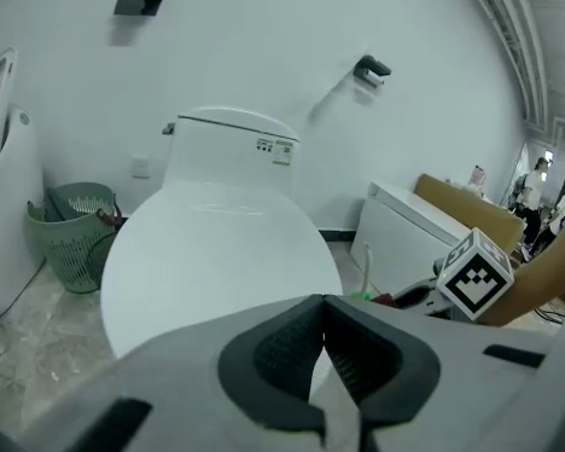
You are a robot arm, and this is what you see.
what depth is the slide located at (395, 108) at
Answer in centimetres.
slide not found
camera to the toilet located at (215, 260) distance pls
Answer in centimetres.
25.5 centimetres
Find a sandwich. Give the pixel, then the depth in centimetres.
no sandwich visible
